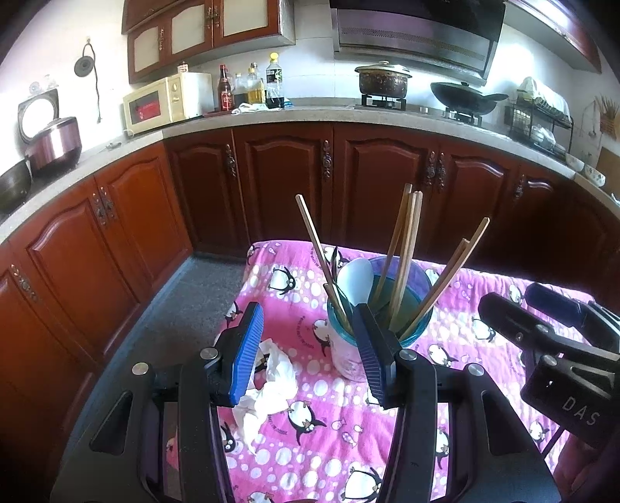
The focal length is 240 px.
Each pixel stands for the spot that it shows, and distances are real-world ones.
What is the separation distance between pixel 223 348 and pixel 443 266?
0.421m

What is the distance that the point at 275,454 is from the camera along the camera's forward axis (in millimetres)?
206

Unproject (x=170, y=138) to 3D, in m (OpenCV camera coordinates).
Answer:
(-0.637, -0.536, 0.890)

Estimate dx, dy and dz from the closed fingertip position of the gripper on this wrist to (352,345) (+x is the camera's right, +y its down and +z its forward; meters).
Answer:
(0.046, 0.058, 0.094)

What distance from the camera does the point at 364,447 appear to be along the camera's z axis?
21.1cm

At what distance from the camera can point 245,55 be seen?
1042 mm

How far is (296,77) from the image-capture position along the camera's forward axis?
1.098 m

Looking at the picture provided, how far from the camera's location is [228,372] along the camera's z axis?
0.240ft

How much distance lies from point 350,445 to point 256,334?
23.3cm

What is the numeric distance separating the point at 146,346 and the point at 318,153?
1.112 metres

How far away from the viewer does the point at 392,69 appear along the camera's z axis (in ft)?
2.283

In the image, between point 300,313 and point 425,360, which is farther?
point 300,313

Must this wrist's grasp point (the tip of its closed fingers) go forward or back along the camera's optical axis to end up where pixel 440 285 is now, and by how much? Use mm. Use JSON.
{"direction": "forward", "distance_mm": 88}

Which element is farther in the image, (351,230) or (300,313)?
(351,230)

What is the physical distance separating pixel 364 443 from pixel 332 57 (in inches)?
60.04

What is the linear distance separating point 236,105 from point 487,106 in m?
1.186

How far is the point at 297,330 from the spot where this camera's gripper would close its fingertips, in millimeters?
240

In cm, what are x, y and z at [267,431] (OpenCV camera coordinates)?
(-4.8, 21.9, 23.1)

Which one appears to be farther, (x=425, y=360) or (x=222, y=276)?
(x=222, y=276)

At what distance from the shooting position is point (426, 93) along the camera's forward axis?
3.240ft

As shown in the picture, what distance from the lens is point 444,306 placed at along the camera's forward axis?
1.198ft

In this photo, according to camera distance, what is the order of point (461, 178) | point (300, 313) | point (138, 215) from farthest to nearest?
point (138, 215) > point (461, 178) > point (300, 313)

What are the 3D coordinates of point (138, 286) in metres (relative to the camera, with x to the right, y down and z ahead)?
(-0.768, 0.153, 0.887)

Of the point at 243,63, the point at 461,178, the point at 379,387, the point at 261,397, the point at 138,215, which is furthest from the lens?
the point at 243,63

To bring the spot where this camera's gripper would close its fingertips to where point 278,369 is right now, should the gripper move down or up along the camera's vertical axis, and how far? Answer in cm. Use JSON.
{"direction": "down", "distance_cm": 11.0}

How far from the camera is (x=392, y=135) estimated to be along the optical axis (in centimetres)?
73.0

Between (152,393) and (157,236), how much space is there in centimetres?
115.3
